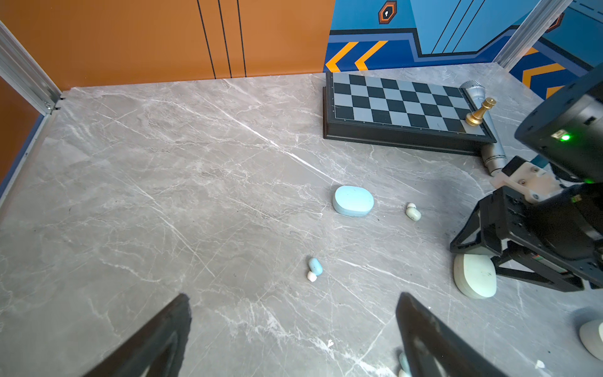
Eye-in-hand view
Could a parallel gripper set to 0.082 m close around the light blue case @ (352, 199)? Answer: Yep
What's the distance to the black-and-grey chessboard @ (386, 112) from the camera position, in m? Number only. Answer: 0.411
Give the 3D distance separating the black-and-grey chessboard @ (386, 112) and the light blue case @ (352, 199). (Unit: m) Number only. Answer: 0.202
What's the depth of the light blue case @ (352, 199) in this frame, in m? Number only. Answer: 0.316
